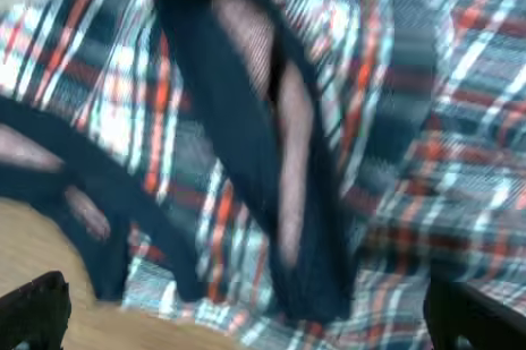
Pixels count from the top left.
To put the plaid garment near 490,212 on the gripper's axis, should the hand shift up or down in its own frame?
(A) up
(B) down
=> B
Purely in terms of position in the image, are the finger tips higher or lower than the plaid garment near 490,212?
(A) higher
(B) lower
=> B
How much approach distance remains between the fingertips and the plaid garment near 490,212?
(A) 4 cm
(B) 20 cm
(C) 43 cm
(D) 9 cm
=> D
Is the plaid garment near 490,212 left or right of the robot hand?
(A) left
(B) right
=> B
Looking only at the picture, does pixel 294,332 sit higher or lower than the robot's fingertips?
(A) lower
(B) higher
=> A
